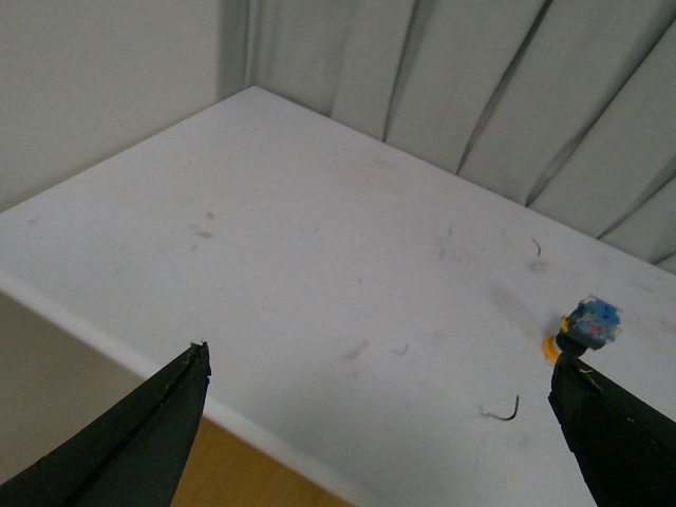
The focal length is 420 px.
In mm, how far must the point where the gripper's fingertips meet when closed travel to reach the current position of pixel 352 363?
285

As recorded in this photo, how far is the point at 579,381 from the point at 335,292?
13.65 inches

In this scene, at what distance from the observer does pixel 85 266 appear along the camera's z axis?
381 millimetres

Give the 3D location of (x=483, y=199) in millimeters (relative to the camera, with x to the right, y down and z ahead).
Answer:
(213, -89, 619)

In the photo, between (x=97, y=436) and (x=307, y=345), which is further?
(x=307, y=345)

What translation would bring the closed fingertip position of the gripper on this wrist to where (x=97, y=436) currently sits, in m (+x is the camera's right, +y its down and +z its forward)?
(-0.048, 0.008, -0.033)

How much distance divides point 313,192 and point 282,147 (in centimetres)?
10.4

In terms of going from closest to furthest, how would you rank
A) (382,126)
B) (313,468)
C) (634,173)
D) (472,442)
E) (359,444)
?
(313,468) < (359,444) < (472,442) < (634,173) < (382,126)

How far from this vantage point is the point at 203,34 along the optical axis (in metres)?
0.533

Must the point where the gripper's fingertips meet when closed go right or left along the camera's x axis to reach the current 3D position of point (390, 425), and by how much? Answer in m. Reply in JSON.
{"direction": "right", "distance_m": 0.034}

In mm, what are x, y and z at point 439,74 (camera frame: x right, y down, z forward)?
(133, -243, 551)

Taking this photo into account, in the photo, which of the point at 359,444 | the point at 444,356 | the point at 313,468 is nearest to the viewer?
the point at 313,468

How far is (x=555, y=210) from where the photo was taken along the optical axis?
2.006ft

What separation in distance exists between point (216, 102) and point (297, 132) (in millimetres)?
132

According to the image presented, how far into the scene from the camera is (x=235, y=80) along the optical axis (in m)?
0.645

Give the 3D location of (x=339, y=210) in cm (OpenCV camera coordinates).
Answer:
(0.1, -6.1, 52.7)

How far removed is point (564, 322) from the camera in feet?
1.367

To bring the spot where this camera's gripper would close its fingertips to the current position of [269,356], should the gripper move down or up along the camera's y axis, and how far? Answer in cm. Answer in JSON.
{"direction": "down", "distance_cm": 6.2}

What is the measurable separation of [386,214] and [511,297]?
181 millimetres

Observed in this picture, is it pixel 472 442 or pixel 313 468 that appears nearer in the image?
pixel 313 468

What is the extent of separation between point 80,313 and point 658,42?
2.023 feet

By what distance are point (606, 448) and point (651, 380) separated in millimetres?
470

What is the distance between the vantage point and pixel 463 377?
0.394 m

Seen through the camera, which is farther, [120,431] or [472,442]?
[472,442]

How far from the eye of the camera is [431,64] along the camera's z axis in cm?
54.8

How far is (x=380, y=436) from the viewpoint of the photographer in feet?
1.103

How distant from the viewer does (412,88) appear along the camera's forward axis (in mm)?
581
